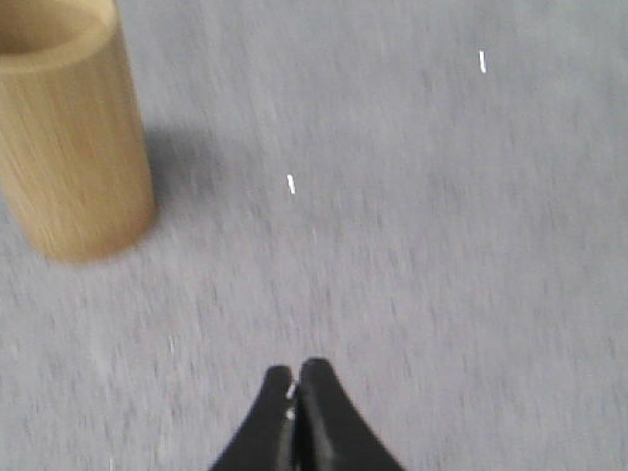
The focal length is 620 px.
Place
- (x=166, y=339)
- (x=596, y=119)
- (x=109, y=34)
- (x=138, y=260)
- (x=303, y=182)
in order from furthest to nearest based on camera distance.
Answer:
(x=596, y=119) → (x=303, y=182) → (x=138, y=260) → (x=166, y=339) → (x=109, y=34)

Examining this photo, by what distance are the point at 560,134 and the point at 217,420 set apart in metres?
0.317

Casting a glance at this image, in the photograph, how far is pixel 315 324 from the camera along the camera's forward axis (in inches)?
13.19

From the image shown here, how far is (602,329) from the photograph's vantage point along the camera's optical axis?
0.348 m

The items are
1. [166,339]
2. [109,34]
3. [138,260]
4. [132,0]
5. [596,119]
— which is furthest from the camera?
[132,0]

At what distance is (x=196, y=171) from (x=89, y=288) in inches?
4.19

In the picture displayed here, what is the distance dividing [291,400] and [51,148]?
0.219 metres

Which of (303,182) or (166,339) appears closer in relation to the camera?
(166,339)

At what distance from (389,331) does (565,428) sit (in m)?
0.096

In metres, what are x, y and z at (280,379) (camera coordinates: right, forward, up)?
(-0.006, 0.105, -0.024)

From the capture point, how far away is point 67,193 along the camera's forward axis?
0.970 ft

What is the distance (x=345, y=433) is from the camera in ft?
0.283

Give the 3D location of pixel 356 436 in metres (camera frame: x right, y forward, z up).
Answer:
(0.006, 0.086, -0.027)

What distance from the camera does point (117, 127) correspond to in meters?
0.285

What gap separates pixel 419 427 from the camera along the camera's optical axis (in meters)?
0.302

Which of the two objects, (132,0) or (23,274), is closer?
(23,274)

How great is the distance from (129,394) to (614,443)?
0.235 meters

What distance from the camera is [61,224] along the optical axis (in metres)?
0.312

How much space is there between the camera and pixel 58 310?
0.326m

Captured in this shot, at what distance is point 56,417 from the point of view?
290 mm

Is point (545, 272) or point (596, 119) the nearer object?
point (545, 272)

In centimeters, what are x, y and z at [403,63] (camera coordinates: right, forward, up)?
(7.0, 49.7, 13.5)

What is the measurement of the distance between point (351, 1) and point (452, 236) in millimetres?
267
